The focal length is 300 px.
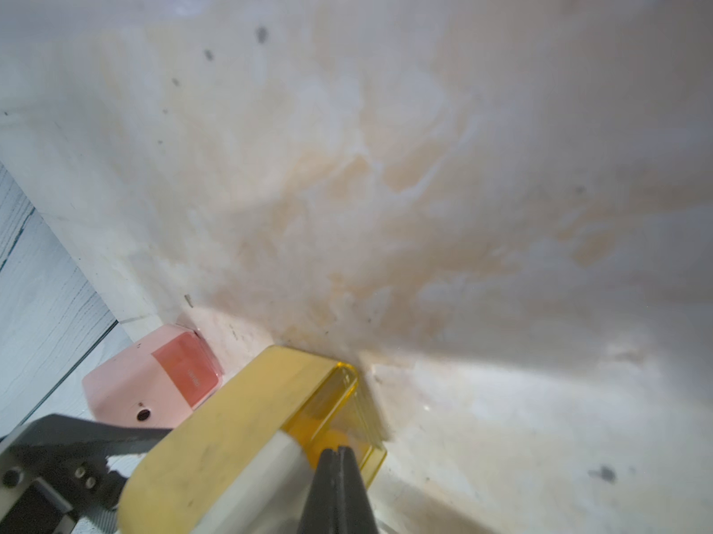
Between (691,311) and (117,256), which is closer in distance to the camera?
(691,311)

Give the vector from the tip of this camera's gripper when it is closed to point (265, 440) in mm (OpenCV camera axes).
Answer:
(-25, 0, 3)

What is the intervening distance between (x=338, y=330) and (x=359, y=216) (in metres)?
0.049

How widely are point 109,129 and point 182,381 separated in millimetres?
162

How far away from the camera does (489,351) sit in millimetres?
77

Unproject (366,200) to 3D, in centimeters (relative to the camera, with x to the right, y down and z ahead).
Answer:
(0.2, -1.6, 7.8)

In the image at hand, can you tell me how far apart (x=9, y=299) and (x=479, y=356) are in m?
0.707

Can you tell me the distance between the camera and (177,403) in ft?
0.693

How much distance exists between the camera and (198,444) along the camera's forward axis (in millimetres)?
103

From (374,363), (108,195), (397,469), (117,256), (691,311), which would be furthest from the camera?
(117,256)

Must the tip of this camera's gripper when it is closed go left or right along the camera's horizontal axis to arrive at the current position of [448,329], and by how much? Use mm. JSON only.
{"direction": "right", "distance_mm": 30}

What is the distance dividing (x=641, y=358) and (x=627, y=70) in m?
0.046

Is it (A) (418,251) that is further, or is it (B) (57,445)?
(B) (57,445)

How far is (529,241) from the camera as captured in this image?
59mm

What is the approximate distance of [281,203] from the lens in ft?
0.322

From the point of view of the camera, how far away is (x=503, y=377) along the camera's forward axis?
7.8 centimetres

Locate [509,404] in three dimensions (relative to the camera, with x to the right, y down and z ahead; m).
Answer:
(0.040, 0.034, 0.081)

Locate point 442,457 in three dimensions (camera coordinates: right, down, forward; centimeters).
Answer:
(3.2, 6.7, 11.3)

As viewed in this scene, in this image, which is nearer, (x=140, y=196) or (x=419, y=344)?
(x=419, y=344)

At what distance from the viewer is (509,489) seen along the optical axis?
0.098m

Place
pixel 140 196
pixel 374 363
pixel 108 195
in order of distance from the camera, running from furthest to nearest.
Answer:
1. pixel 108 195
2. pixel 140 196
3. pixel 374 363

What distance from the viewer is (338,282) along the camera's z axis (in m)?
0.101

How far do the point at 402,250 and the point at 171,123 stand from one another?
0.337ft

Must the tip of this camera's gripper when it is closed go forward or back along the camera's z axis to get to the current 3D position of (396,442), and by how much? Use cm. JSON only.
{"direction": "forward", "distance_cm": 3.4}

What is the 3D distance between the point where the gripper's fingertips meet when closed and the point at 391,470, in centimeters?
7.0

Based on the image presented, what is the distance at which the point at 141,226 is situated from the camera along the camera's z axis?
0.630 ft

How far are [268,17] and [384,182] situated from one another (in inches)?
1.71
